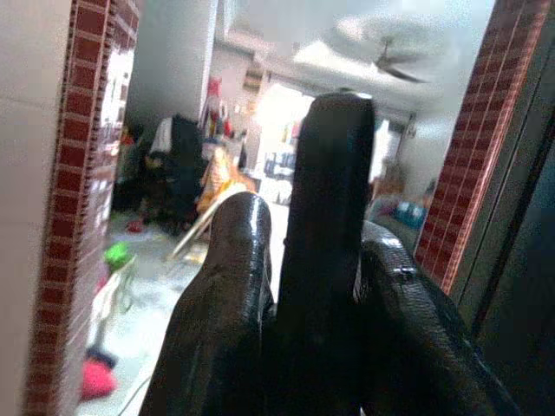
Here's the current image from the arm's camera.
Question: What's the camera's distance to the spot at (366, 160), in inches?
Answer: 2.6

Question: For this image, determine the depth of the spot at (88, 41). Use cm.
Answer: 62.0

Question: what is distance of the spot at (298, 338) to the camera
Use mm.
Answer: 67

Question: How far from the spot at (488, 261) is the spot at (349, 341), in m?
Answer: 0.923

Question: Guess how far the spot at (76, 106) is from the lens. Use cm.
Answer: 64.6

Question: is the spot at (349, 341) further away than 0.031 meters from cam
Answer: Yes.

